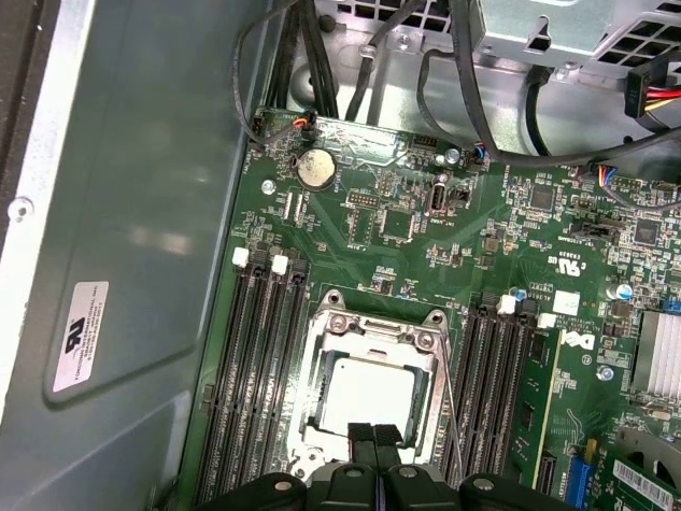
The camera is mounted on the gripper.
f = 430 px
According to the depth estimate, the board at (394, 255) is 9.0 inches from the camera.
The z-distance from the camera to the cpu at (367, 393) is 8.5 inches.
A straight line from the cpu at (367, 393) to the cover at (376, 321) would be 1.5 inches long.
